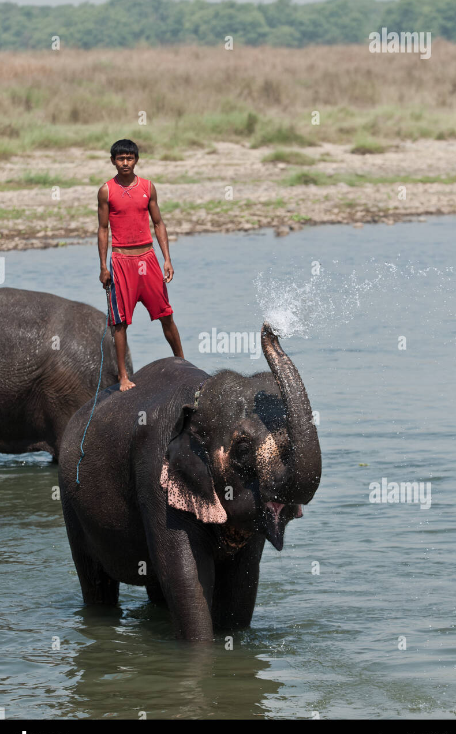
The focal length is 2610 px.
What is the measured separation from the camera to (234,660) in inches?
526

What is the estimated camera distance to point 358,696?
12.7m

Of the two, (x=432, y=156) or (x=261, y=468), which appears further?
(x=432, y=156)

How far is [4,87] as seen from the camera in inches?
2958

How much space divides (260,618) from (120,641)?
100 cm

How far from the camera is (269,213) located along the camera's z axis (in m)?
48.7

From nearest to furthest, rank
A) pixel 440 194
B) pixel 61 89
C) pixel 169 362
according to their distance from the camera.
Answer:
pixel 169 362 < pixel 440 194 < pixel 61 89

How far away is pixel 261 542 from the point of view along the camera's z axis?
1280cm

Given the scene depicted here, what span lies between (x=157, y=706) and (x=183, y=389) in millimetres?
1543

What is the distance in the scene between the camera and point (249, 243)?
145 ft

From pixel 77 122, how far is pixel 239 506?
185ft

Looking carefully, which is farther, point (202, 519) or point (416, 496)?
point (416, 496)

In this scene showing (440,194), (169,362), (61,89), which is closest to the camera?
(169,362)

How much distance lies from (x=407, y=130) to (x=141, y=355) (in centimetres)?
3725

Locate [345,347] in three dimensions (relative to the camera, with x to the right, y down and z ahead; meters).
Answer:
(1.33, -0.22, 29.64)

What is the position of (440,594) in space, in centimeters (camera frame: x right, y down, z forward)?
(127, 136, 1558)

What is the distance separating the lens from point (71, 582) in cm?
1647

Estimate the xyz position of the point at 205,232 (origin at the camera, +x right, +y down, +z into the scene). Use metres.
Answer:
(-0.40, -2.37, 46.19)

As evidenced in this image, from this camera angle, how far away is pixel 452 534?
17.7 metres

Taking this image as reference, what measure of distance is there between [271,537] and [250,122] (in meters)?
52.9

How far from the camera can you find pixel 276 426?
11.4 m

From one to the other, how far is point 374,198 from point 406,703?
3913 cm

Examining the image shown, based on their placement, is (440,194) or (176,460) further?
(440,194)
